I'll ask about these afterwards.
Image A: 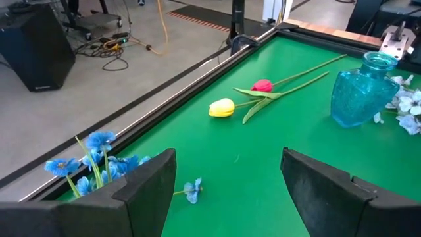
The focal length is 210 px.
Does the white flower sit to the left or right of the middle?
right
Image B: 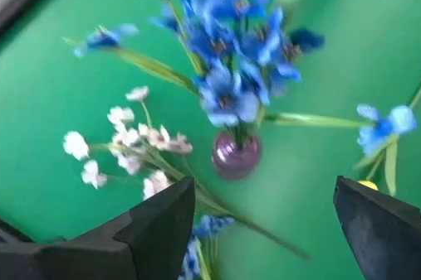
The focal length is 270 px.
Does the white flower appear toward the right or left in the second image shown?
left
